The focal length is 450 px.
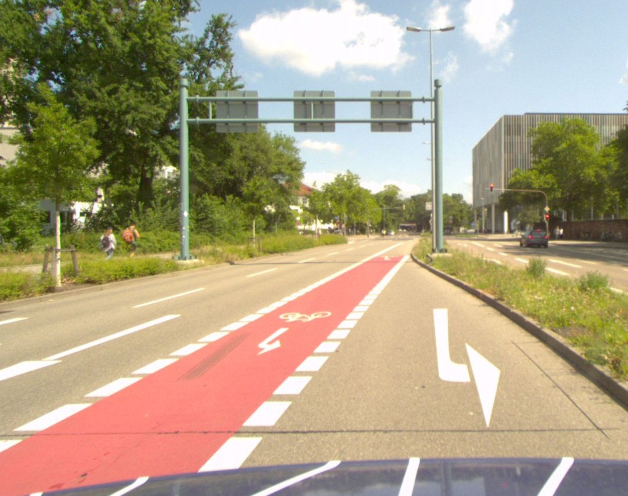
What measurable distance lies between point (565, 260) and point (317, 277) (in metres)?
12.7

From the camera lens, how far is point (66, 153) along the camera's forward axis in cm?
1364

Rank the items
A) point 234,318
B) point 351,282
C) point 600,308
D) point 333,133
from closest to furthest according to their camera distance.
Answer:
1. point 600,308
2. point 234,318
3. point 351,282
4. point 333,133

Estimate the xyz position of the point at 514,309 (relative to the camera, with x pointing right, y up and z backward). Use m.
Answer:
(3.40, -1.05, -7.15)

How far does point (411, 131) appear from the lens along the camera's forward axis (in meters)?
18.8

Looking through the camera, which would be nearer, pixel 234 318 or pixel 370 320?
pixel 370 320

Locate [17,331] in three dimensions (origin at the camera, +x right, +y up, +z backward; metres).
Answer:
(-5.06, -1.48, -9.59)

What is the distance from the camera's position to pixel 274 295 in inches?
484

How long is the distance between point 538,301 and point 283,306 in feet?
18.3

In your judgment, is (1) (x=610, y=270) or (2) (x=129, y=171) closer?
(1) (x=610, y=270)

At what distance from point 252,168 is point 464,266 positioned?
3263cm

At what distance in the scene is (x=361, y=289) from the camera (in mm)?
12352

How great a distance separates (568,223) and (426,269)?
4272cm

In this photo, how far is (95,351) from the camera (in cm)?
761

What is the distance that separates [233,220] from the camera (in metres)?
40.2

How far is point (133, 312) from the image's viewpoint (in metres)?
11.0

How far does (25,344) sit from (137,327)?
1.54 meters

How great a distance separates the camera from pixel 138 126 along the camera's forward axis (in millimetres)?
28060

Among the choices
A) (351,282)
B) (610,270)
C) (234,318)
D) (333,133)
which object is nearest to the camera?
(234,318)

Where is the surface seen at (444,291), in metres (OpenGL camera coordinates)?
(3.30, -1.08, -10.87)

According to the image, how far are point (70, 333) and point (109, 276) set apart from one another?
257 inches

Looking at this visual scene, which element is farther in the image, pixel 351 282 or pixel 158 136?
pixel 158 136

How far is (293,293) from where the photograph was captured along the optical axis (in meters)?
12.4
